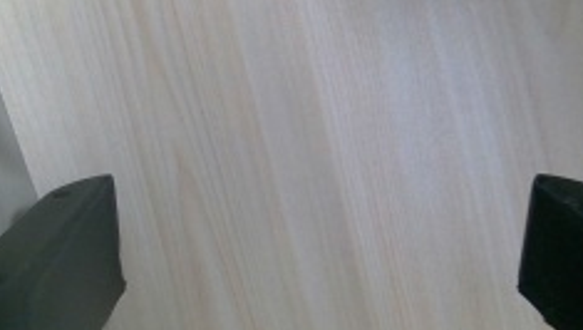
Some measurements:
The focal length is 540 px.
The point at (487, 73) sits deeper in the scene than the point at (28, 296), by 7 inches.
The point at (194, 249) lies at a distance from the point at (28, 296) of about 7 inches.
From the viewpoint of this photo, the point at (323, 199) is 10 inches away.
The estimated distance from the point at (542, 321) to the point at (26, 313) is 10 inches.
